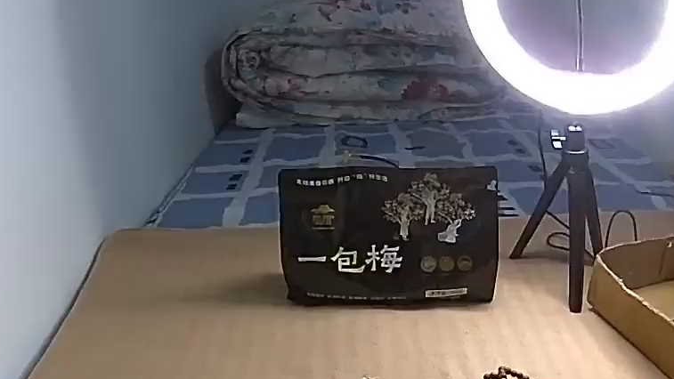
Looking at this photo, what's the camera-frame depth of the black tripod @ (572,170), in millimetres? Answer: About 571mm
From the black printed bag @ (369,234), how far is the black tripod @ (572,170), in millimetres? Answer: About 240mm
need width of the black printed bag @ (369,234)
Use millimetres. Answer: About 146mm
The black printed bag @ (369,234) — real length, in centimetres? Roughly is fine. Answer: About 23cm
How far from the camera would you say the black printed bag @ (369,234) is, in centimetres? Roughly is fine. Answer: About 59cm
